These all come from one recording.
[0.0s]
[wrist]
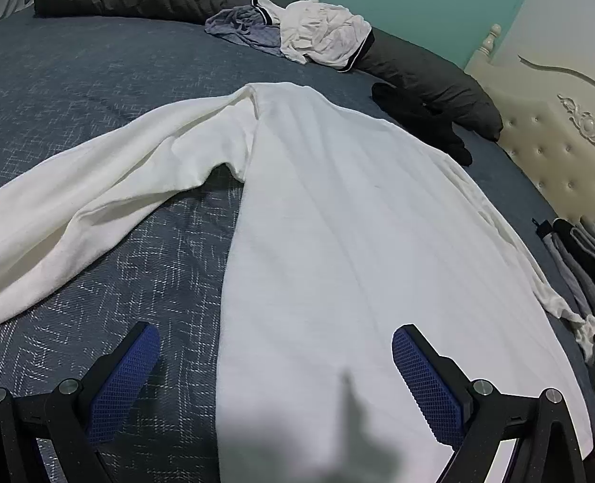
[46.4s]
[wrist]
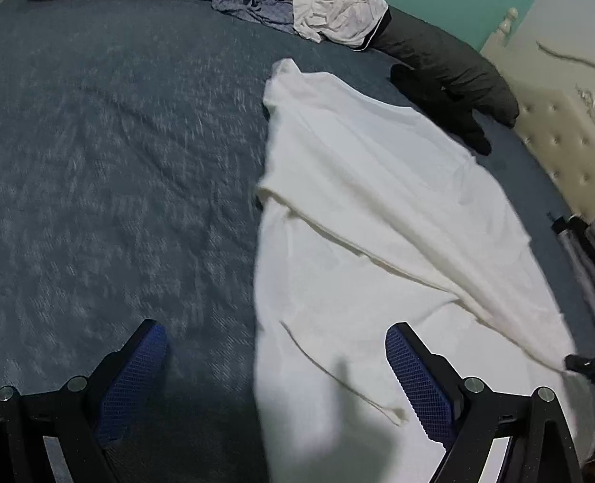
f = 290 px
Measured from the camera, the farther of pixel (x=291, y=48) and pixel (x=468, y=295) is pixel (x=291, y=48).
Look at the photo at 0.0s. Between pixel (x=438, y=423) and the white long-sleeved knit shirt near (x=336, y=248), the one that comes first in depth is pixel (x=438, y=423).
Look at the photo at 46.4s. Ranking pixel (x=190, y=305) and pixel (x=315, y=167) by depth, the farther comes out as pixel (x=315, y=167).
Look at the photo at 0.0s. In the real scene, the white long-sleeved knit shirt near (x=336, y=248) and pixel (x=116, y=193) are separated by 16.3 cm, point to point.
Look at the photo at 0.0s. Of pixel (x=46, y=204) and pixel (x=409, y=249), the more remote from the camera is pixel (x=409, y=249).
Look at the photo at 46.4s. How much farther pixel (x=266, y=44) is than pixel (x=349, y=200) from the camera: 19.8 cm.
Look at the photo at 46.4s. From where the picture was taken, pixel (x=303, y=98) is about 28.3 cm away.
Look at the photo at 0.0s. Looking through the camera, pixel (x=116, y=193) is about 16.0 cm away.
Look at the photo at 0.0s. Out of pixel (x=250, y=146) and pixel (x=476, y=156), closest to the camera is pixel (x=250, y=146).
